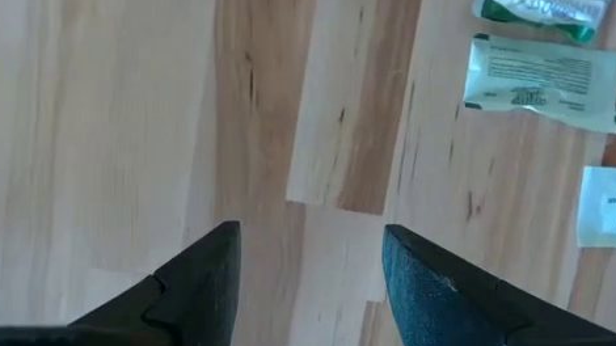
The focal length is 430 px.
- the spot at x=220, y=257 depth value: 8 cm.
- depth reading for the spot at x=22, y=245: 20 cm.
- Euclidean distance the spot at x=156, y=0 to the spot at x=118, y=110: 5 cm.
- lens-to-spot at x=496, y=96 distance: 19 cm.
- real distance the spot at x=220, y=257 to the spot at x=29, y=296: 17 cm.
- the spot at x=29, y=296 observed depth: 20 cm.
